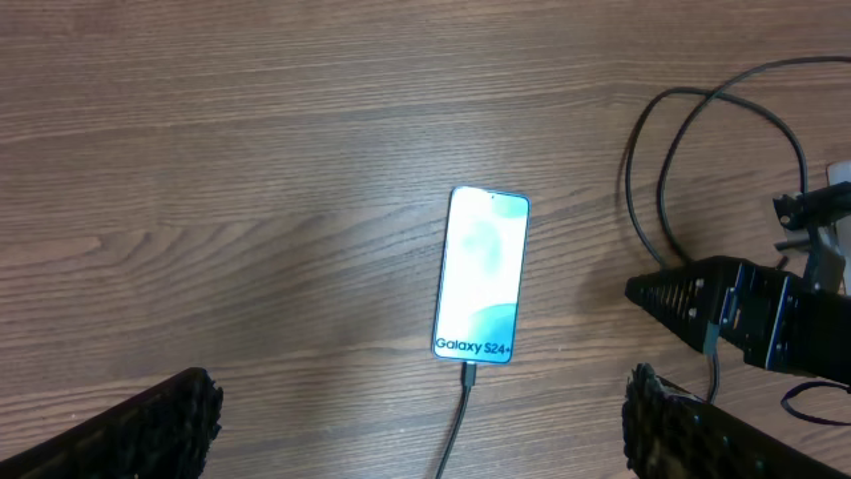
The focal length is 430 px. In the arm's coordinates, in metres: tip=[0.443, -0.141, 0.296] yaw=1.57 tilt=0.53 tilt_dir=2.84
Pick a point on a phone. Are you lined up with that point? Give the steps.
Phone: pixel (488, 213)
Spot straight below the gripper: (368, 293)
Gap right in the image ≈ 0.109 m
Gap up in the image ≈ 0.074 m
Image right, in the arm's axes = (cos(yaw), sin(yaw)) = (cos(1.57), sin(1.57)) = (0.001, 1.000)
Image up, in the arm's axes = (-sin(yaw), cos(yaw)) = (-1.000, 0.001)
Move = gap right · image right + gap up · image up = 0.109 · (0.001, 1.000) + 0.074 · (-1.000, 0.001) = (-0.074, 0.109) m
New position = tip + move = (0.443, -0.141) + (-0.074, 0.109) = (0.369, -0.032) m
Length of the move = √((-0.074)² + 0.109²) = 0.132 m
Lined up (within 0.02 m)? 0.132 ≥ 0.02, so no
